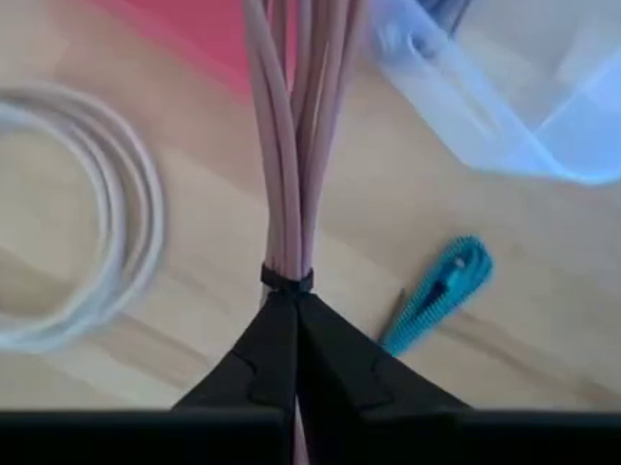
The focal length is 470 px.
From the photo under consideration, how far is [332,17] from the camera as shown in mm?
113

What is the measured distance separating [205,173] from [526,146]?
0.601ft

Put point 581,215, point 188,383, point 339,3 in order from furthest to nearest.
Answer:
point 581,215, point 188,383, point 339,3

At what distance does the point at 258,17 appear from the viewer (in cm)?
10.9

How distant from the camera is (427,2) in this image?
0.257m

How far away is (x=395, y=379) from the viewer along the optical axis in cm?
6.8

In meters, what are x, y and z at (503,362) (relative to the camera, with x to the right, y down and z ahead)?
(0.112, 0.076, 0.290)

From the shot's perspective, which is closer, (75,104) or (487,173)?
(75,104)

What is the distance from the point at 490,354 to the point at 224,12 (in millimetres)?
248

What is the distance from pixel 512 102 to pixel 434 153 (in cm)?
5.3

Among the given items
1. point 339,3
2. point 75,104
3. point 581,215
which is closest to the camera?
point 339,3

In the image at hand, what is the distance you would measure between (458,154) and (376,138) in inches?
1.89

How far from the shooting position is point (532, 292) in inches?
11.41

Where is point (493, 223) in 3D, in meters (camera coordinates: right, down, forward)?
(0.103, -0.005, 0.283)

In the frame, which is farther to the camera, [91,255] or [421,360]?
[421,360]

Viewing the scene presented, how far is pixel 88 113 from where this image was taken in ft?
0.787

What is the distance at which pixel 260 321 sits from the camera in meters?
0.087

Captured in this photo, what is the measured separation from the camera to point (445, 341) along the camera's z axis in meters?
0.284

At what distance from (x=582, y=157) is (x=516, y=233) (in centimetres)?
5.8

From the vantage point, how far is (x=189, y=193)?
255mm

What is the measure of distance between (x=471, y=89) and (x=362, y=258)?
113 mm

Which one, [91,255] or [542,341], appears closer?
[91,255]

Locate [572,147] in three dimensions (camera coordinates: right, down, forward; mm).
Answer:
(148, -49, 287)
